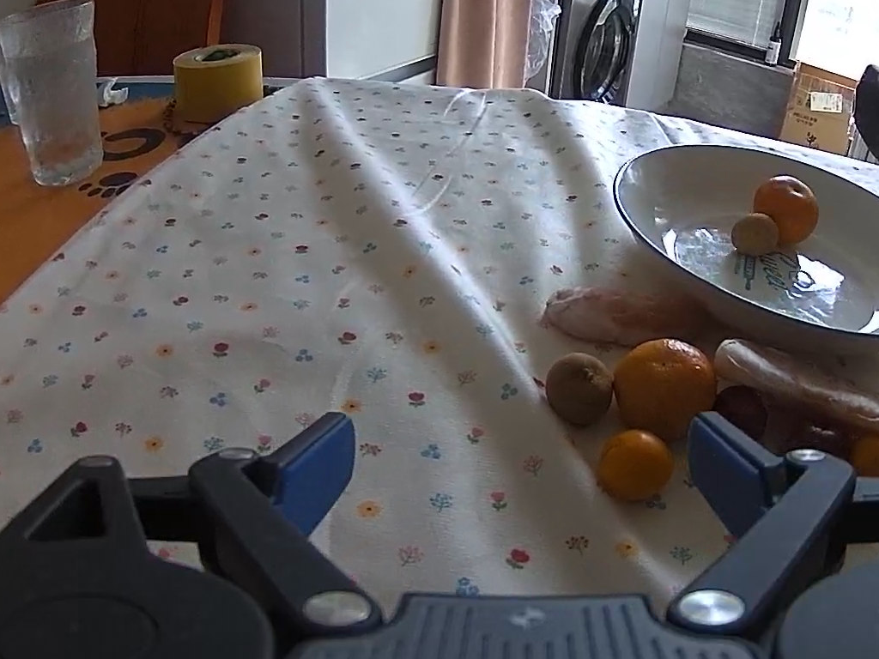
Query: In a left-right mirrored copy of this photo, which side shows the yellow tape roll, right or left?
Options: right | left
Result: right
Query: If the camera turned toward the yellow tape roll and badly overshot, from which edge of the view would the yellow tape roll leave, right or left?
Options: left | right
Result: right
Query: Suppose you tipped the photo onto its side so its top edge faced right. Which of the brown longan or the yellow tape roll would sit nearer the left edge?
Options: the brown longan | the yellow tape roll
Result: the brown longan
Query: Which border of the frame, right or left, lies furthest from the floral cloth seen at (x=273, y=247)?
Options: right | left
Result: right
